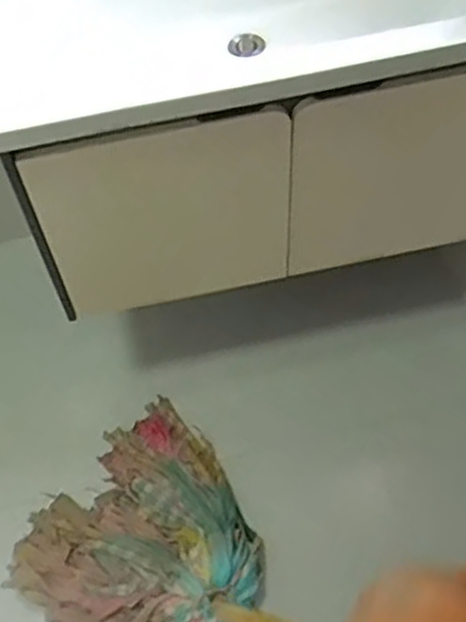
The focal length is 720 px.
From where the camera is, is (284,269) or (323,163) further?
(284,269)

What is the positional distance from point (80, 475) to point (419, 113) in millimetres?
927

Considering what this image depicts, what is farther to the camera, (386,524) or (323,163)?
(386,524)

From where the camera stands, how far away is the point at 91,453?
146.5 cm

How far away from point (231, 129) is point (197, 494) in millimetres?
684

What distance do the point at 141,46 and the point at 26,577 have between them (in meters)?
0.951

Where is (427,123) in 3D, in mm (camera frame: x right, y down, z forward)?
(285, -276, 1051)

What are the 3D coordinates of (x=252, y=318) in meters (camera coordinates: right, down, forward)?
(0.038, 0.011, 1.478)

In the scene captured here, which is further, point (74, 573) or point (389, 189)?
point (74, 573)

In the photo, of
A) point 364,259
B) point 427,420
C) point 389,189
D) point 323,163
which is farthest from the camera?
point 427,420

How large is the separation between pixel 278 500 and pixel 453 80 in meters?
0.835

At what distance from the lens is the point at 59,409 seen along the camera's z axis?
1.483m

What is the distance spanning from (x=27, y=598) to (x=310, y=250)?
792 millimetres

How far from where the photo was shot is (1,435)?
1.464 meters

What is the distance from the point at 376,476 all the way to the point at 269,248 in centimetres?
50.8

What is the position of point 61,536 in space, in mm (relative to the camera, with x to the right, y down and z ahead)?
(-313, 403, 1354)

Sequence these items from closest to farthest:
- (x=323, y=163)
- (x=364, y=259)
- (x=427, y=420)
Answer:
(x=323, y=163), (x=364, y=259), (x=427, y=420)

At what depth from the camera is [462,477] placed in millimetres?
1432

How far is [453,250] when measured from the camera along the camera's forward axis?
132.7cm

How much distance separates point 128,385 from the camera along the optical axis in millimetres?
1505

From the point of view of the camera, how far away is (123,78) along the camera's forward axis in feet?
3.545

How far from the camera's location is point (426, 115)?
103.2 cm

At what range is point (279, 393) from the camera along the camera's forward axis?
147.9cm
